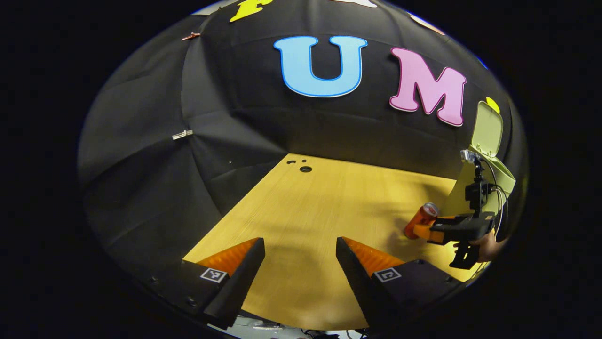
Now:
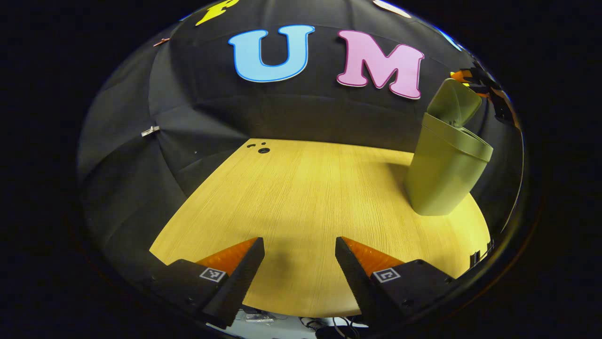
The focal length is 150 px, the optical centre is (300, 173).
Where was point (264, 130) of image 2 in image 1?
[304, 146]
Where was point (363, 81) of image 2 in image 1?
[414, 105]
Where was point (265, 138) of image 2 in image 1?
[304, 155]
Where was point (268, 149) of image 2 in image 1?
[310, 168]
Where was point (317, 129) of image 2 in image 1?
[363, 151]
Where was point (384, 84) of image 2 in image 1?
[433, 110]
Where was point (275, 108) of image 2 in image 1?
[323, 126]
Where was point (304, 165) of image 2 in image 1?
[350, 190]
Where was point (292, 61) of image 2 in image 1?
[345, 77]
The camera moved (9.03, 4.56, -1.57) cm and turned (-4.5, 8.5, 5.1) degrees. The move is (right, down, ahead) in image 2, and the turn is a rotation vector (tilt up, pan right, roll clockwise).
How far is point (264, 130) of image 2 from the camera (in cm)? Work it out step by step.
Match in image 1: (304, 146)
Lens distortion: too large to triangulate
Estimated depth: about 67.4 cm
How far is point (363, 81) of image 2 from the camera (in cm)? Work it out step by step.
Match in image 1: (414, 105)
Lens distortion: too large to triangulate
Estimated depth: about 42.3 cm
